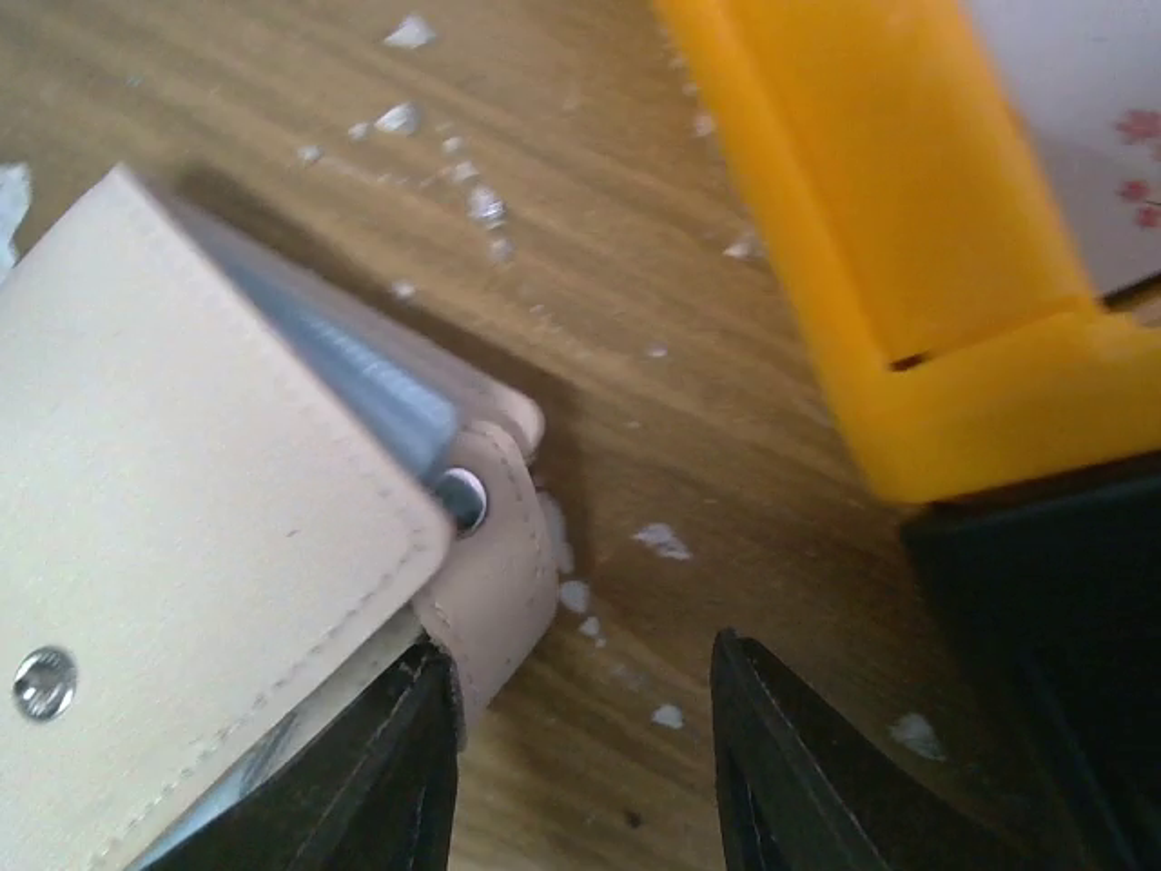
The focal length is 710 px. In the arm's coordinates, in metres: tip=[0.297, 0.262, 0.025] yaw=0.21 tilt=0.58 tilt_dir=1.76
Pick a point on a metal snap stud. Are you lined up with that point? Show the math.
Metal snap stud: pixel (46, 675)
Spot straight below the gripper: (585, 663)
Offset right in the picture ~ -0.069 m
Offset up in the picture ~ 0.003 m
Picture right, in the arm's axes = (cos(yaw), sin(yaw)) = (cos(0.21), sin(0.21)) = (0.978, 0.208)
Picture up, in the arm's axes = (-sin(yaw), cos(yaw)) = (-0.208, 0.978)
Move = offset right * picture right + offset up * picture up = -0.069 * (0.978, 0.208) + 0.003 * (-0.208, 0.978) = (-0.068, -0.011) m
Goal = tip + move = (0.297, 0.262) + (-0.068, -0.011) = (0.229, 0.251) m
Length of the move = sqrt((-0.068)**2 + (-0.011)**2) = 0.069 m
Lined up (within 0.02 m)? 0.069 >= 0.02, so no
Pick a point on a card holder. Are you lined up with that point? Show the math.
Card holder: pixel (231, 539)
Spot straight below the gripper: (585, 663)
Offset right in the picture ~ -0.044 m
Offset up in the picture ~ 0.020 m
Picture right, in the arm's axes = (cos(yaw), sin(yaw)) = (cos(0.21), sin(0.21)) = (0.978, 0.208)
Picture up, in the arm's axes = (-sin(yaw), cos(yaw)) = (-0.208, 0.978)
Move = offset right * picture right + offset up * picture up = -0.044 * (0.978, 0.208) + 0.020 * (-0.208, 0.978) = (-0.047, 0.010) m
Goal = tip + move = (0.297, 0.262) + (-0.047, 0.010) = (0.250, 0.272) m
Length of the move = sqrt((-0.047)**2 + 0.010**2) = 0.048 m
Lined up (within 0.02 m)? 0.048 >= 0.02, so no
